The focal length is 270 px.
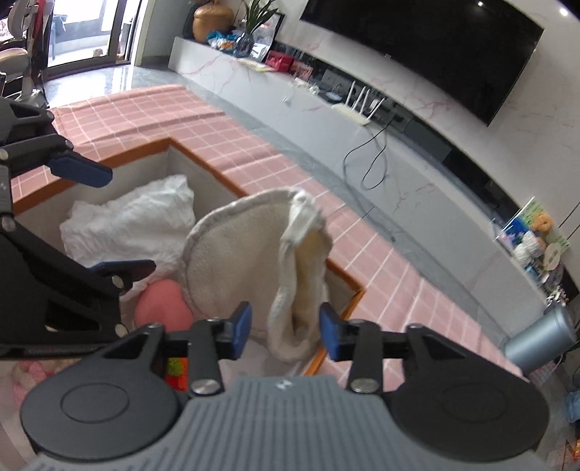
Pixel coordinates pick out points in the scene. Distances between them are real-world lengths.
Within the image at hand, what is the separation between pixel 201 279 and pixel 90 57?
2.616 metres

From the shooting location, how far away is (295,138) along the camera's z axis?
4.653 ft

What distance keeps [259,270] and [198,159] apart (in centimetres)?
10.7

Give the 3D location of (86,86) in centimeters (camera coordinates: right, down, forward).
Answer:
(-138.7, -108.9, 125.3)

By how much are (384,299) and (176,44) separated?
2345 mm

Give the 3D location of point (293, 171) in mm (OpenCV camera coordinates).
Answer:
(12, -126, 467)

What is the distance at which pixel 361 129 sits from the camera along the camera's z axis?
1.182m

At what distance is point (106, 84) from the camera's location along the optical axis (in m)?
1.329

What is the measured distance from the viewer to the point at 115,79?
142.1 centimetres

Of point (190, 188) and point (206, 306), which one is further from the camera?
point (190, 188)

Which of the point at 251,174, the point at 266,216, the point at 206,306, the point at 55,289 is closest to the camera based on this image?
the point at 55,289

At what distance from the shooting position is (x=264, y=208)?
0.582 feet

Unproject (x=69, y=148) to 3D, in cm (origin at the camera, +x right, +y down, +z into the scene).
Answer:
(-12.7, -5.6, 11.3)

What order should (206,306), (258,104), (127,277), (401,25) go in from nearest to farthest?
1. (127,277)
2. (206,306)
3. (401,25)
4. (258,104)

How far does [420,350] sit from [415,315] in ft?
1.040

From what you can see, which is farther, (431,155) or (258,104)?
(258,104)

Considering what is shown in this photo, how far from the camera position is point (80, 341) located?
7.0 cm

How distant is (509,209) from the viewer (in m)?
1.078

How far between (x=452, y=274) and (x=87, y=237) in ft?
4.672

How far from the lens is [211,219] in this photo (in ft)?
0.580

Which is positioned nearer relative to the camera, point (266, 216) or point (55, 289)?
point (55, 289)

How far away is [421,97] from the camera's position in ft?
3.701

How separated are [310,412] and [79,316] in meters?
0.086
